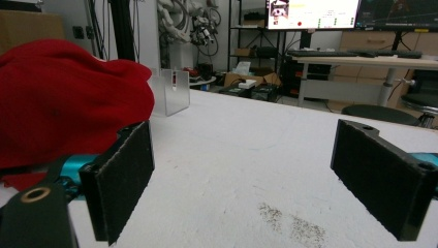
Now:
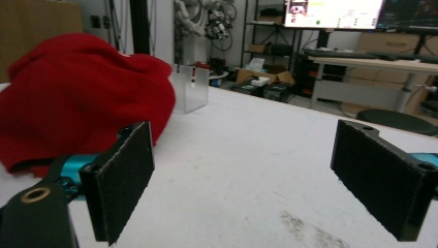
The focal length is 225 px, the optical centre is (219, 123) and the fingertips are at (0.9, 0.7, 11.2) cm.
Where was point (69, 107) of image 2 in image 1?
[40, 111]
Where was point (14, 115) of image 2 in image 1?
out of view
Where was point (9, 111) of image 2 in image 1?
out of view
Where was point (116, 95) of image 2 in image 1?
[90, 98]
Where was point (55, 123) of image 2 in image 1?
[25, 129]
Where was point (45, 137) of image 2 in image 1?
[17, 144]
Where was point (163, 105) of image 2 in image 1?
[141, 108]
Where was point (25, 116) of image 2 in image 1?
out of view
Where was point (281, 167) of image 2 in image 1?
[261, 162]
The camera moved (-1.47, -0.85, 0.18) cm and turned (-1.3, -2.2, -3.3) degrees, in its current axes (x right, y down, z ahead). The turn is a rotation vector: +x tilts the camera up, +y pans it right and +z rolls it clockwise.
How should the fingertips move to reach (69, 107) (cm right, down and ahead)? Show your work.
Same point in image 1: (40, 111)
Lens distortion: small
Without the rotation = (40, 111) rotated by (1.3, 2.2, 3.3) degrees = (54, 97)
Shift in x = 54 - 69 = -15 px
Pixels from centre = 54 - 219 = -165 px
Depth = (focal length * move right - pixels from centre * move ahead) / shift = (225 * (-1.47) - (-165) * 0.18) / (-15) = (-330.75 - (-29.7)) / (-15) = -301.05 / (-15) = 20.1 cm
Right of the camera = (x - centre x) * depth / focal length = (69 - 219) * 20.1 / 225 = -13.4 cm
Down from the camera = (y - centre y) * depth / focal length = (107 - 123) * 20.1 / 225 = -1.4 cm
From the fingertips = (right, down, depth) - fingertips = (-13.4, -1.4, 20.1) - (0.9, 0.7, 11.2) = (-14.3, -2.1, 8.9) cm
Would the fingertips close on that exact spot? no
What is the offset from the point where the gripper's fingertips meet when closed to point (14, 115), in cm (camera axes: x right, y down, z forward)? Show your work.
Same point in image 1: out of view, so can't triangulate
Depth ≈ 19.5 cm
Right of the camera = (x - centre x) * depth / focal length = (14 - 219) * 19.5 / 225 = -17.8 cm
Down from the camera = (y - centre y) * depth / focal length = (115 - 123) * 19.5 / 225 = -0.7 cm
From the fingertips = (right, down, depth) - fingertips = (-17.8, -0.7, 19.5) - (0.9, 0.7, 11.2) = (-18.7, -1.4, 8.3) cm
Would the fingertips close on that exact spot? no
